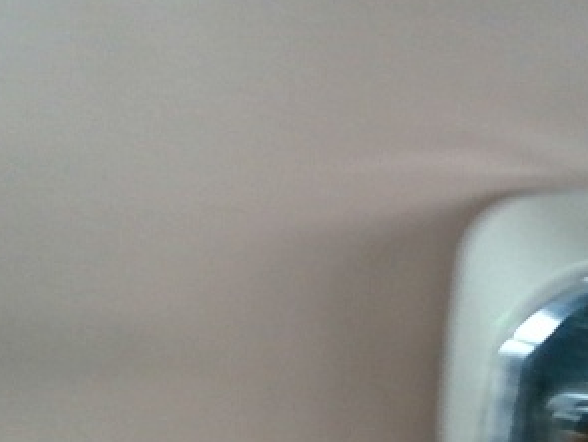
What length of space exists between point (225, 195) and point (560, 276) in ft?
0.733

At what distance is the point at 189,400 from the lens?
18.42 inches

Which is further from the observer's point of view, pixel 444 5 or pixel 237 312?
pixel 237 312

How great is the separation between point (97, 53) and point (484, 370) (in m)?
0.268

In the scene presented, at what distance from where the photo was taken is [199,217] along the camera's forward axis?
1.460ft

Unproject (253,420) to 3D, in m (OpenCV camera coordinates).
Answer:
(-0.024, 0.121, 0.466)

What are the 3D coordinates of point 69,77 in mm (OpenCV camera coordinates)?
(-116, -73, 438)

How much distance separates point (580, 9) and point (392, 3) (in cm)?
9.7

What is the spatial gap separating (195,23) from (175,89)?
35 mm

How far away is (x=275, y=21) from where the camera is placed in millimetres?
420

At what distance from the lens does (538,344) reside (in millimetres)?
255

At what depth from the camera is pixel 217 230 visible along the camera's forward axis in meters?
0.445

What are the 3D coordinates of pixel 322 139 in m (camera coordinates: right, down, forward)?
(0.016, -0.043, 0.429)

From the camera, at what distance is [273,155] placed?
434 millimetres

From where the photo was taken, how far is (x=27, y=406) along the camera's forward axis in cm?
48.0

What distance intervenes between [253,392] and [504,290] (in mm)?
211

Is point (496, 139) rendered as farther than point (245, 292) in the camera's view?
No

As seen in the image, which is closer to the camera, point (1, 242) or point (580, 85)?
point (580, 85)

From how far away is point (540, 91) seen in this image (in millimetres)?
411

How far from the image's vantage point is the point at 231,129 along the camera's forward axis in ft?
1.422

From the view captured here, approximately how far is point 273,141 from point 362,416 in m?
0.169
